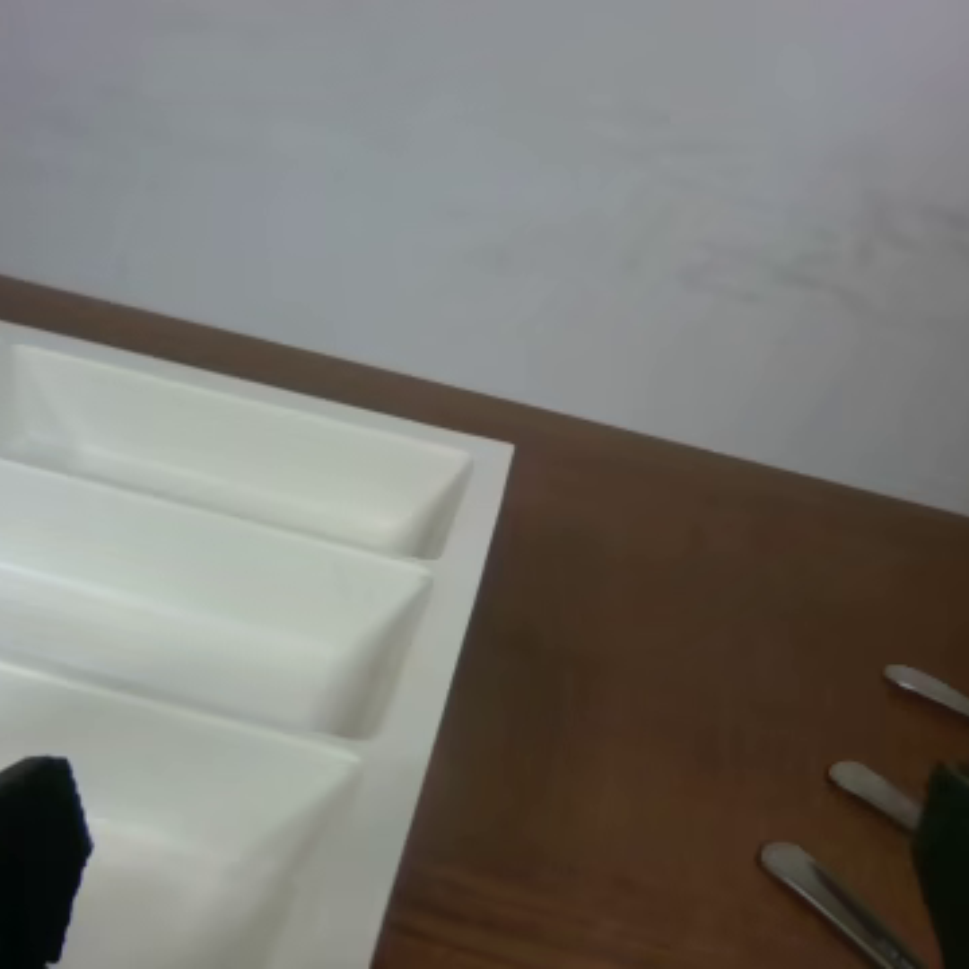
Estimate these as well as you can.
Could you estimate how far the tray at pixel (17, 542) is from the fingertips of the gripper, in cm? ~33.2 centimetres
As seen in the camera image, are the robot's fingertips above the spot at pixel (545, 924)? yes
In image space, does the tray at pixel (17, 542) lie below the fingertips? no
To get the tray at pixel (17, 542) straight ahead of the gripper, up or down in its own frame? down
